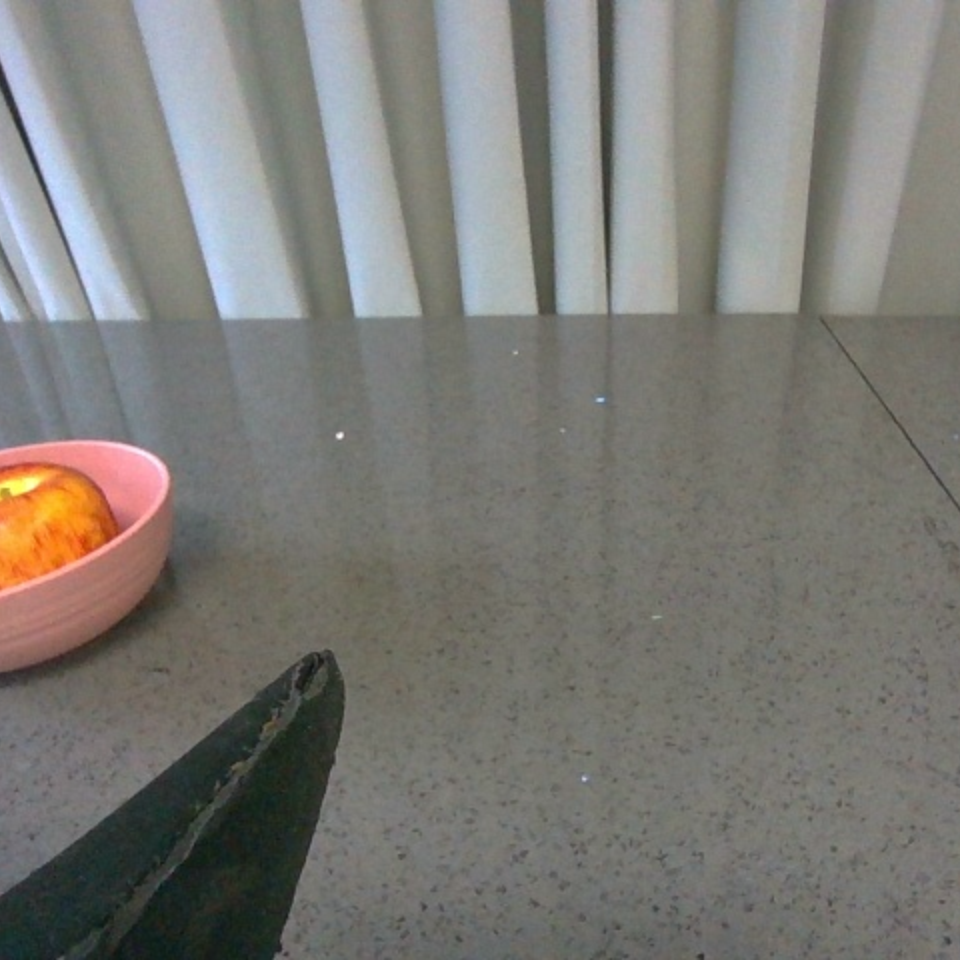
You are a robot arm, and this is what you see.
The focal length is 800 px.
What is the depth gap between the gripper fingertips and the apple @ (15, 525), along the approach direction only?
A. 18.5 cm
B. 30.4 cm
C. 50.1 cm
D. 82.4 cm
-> A
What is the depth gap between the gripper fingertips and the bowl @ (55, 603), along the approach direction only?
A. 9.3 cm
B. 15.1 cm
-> B
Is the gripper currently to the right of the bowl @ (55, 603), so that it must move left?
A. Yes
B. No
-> A
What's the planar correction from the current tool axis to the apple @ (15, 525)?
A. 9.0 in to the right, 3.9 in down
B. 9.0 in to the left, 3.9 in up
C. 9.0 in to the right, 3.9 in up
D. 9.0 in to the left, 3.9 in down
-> D
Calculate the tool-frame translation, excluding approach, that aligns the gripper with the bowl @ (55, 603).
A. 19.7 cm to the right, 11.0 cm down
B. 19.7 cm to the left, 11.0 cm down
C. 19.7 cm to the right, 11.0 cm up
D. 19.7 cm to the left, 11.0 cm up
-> B
